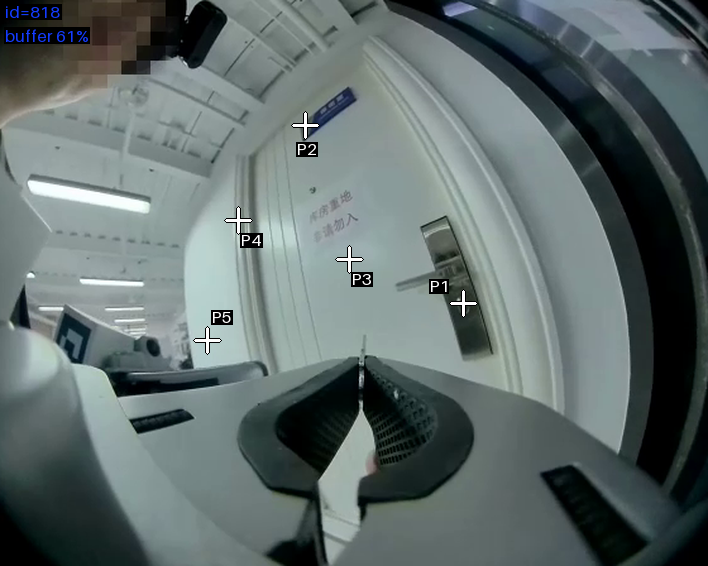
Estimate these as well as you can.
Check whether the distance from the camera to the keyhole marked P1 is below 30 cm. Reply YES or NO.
NO
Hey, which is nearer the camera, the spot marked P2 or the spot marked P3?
the spot marked P3
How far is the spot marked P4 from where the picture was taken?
approximately 82.6 cm
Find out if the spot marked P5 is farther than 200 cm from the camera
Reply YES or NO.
NO
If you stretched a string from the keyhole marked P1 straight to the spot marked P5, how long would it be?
approximately 142.8 cm
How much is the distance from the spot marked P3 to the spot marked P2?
approximately 67.8 cm
